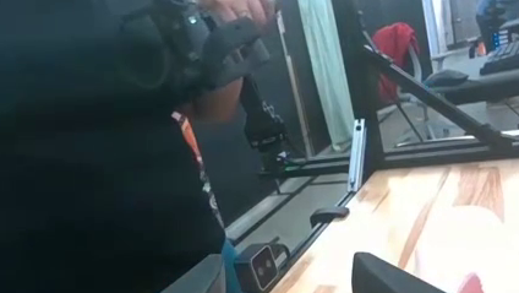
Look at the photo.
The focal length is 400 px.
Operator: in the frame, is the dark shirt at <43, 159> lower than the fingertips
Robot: No.
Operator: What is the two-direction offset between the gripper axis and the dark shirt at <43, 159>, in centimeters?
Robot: Left: 23.8 centimeters, then down: 5.6 centimeters.
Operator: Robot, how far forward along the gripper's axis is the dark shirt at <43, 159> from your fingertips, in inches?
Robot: 12.6 inches.
